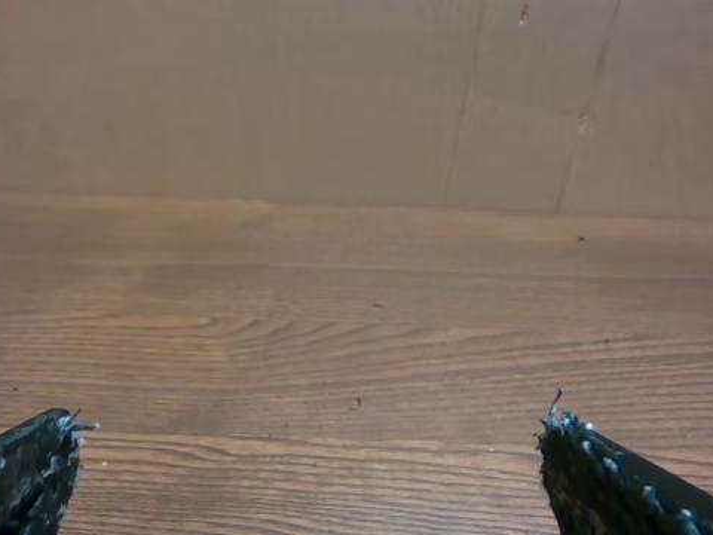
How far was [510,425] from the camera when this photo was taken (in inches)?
12.75

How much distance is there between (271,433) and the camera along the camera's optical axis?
0.980 ft

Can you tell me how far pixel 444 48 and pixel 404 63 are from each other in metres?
0.046

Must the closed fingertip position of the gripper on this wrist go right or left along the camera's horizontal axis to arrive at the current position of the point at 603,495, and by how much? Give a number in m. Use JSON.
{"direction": "right", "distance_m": 0.048}

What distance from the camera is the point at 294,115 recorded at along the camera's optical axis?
570 mm

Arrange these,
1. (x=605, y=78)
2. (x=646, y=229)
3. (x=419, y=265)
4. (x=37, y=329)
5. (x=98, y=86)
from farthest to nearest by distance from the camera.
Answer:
(x=646, y=229)
(x=605, y=78)
(x=98, y=86)
(x=419, y=265)
(x=37, y=329)

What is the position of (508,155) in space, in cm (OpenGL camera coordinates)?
(18.6, 13.8, -61.1)

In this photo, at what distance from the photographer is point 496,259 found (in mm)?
522

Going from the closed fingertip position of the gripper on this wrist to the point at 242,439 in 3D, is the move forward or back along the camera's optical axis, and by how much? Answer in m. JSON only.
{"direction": "forward", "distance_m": 0.197}

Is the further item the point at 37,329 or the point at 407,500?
the point at 37,329

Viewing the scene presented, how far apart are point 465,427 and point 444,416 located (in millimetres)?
14

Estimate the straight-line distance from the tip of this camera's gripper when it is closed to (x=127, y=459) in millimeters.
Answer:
230

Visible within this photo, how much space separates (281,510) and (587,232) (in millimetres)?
494

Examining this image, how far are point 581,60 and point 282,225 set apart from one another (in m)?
0.385

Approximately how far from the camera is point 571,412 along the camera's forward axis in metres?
0.338

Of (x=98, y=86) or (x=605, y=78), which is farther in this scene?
(x=605, y=78)

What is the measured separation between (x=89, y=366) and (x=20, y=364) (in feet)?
0.165

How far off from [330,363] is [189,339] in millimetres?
112

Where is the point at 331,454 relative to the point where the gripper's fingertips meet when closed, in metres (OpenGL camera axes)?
(-0.007, -0.079, -0.196)

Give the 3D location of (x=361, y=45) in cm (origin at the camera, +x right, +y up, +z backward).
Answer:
(0.5, 24.7, -53.9)

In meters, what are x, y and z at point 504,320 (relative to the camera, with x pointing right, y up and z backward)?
(0.126, -0.045, -0.426)

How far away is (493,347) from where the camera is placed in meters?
0.394

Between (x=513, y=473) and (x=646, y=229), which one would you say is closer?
(x=513, y=473)

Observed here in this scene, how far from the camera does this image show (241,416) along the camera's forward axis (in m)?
0.307

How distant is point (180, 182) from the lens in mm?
599

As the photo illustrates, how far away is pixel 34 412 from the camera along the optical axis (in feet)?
0.958

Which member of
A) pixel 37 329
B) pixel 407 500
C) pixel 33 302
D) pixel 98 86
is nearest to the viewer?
pixel 407 500
